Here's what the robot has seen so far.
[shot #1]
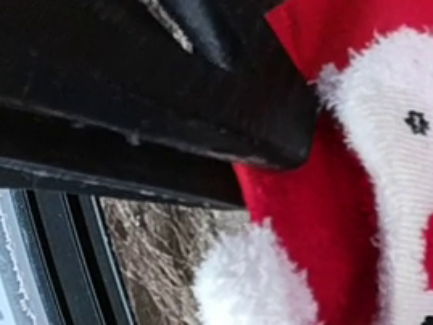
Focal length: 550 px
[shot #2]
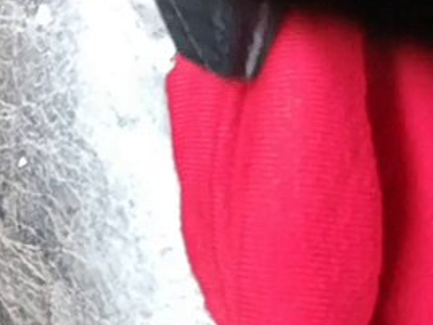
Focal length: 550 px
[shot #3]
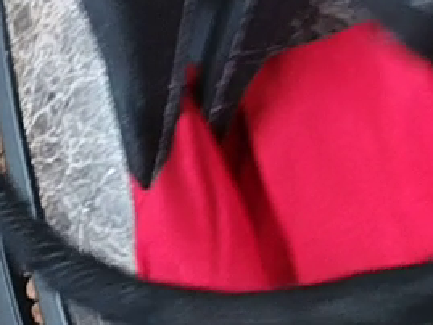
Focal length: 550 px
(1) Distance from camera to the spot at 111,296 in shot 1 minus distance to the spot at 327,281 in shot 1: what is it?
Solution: That's about 9.6 centimetres.
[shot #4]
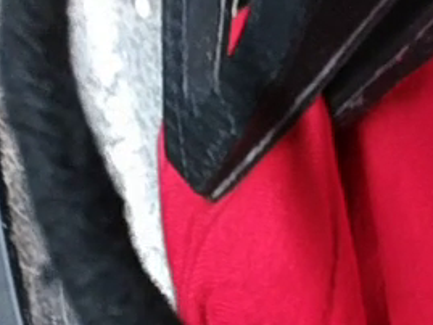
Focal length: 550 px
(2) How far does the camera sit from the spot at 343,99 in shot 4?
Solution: Roughly 8.6 centimetres.
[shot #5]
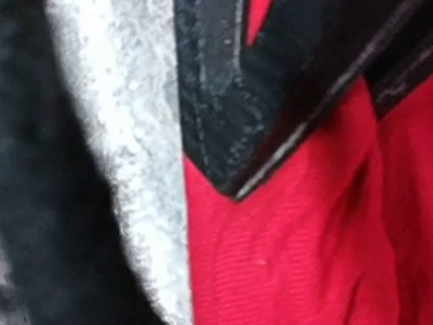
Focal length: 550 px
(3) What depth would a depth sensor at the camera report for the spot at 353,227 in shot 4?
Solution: Close to 10.1 centimetres.
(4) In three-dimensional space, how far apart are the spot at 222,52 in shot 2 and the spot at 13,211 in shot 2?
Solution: About 6.9 centimetres.
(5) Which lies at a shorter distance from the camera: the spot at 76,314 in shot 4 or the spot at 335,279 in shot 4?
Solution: The spot at 335,279 in shot 4.
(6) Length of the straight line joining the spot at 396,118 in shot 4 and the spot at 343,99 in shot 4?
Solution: That's roughly 2.3 centimetres.
